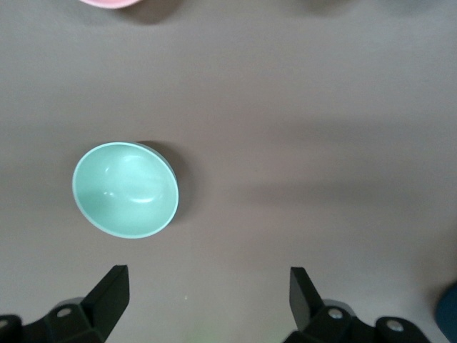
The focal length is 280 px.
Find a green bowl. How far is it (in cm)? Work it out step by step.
Location: (124, 182)
Edges: (73, 190), (178, 190)
Span in pixels = 178 - 73 = 105 px
Actual span ≈ 13.5 cm
Distance from the camera = focal length × actual span / span in pixels = 280 × 13.5 / 105 = 36.0 cm
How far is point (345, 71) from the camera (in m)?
0.350
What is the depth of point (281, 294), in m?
0.482
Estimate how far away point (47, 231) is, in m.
0.432
